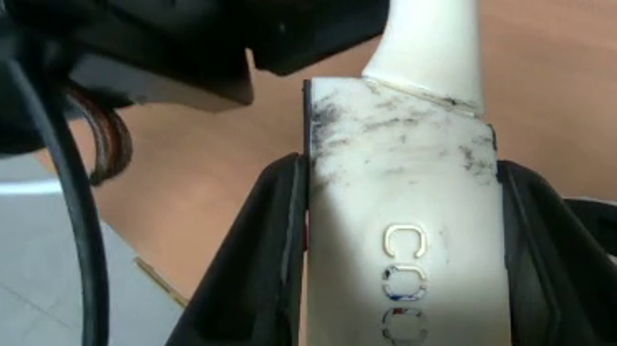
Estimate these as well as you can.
Subtracting the depth of point [470, 196] from that of point [252, 116] gives fifty-five centimetres.
By my estimate, point [140, 120] is seventy-four centimetres from the camera.
Point [340, 111] sits thirteen centimetres from the camera.
Measured from the camera, point [446, 80] is thirteen centimetres away.
Point [344, 235] lies at roughly eleven centimetres from the camera.
The distance from the camera to point [450, 134] is twelve centimetres.
The real-world distance between point [470, 196] and point [252, 116] is approximately fifty-seven centimetres.
Point [140, 120] and point [450, 134] sit about sixty-seven centimetres from each other.
